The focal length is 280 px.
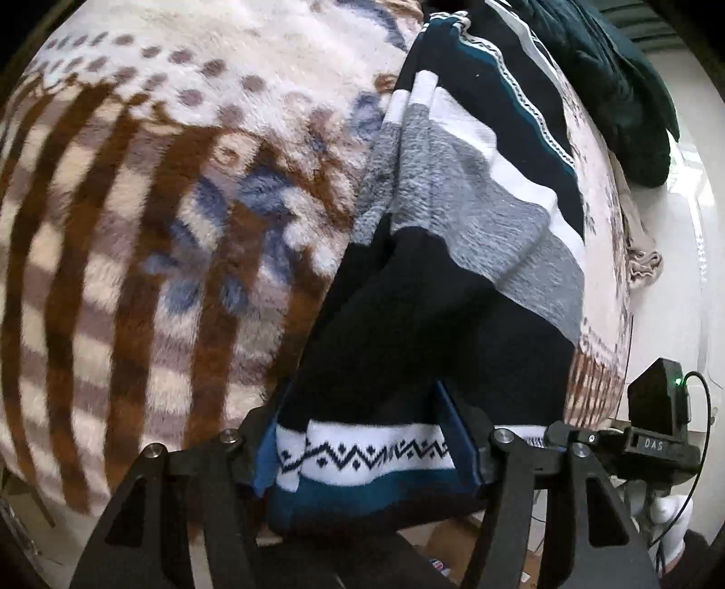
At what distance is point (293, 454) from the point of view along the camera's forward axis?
9.0cm

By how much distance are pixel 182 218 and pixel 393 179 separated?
0.086 m

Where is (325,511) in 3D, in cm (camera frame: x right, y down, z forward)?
(-1.7, 8.3, 9.1)

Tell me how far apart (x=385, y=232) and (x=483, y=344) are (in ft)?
0.245

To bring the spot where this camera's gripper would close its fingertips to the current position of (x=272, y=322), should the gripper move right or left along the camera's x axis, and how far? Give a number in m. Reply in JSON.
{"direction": "left", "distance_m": 0.033}

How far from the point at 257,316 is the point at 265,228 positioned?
32mm

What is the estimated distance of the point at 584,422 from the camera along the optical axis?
0.300 metres

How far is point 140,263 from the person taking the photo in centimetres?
7.0

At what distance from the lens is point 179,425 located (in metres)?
0.077

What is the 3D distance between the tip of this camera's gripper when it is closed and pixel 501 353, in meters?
0.075

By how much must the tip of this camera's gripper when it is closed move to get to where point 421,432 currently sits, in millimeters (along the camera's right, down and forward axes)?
(25, 20, -18)

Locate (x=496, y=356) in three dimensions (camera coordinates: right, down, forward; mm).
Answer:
(70, 26, 135)

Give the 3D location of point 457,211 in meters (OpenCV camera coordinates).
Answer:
(0.044, -0.046, 0.123)

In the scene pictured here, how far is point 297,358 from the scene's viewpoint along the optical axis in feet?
0.333

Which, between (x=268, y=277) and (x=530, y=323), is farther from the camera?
(x=530, y=323)

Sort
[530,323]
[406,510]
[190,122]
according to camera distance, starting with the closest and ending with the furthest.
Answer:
[190,122] < [406,510] < [530,323]

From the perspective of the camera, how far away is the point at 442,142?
0.121 metres

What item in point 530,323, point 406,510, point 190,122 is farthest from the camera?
point 530,323

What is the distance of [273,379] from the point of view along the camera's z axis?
0.318 feet

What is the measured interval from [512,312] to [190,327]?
155 millimetres

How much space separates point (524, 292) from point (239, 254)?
0.153m

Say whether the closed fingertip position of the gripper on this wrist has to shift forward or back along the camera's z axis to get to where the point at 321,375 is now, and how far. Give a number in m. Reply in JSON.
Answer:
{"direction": "back", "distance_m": 0.038}

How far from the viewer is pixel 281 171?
0.308 ft

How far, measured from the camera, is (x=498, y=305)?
139 millimetres

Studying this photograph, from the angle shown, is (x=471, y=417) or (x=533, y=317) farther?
(x=533, y=317)

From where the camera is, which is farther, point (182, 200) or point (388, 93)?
point (388, 93)
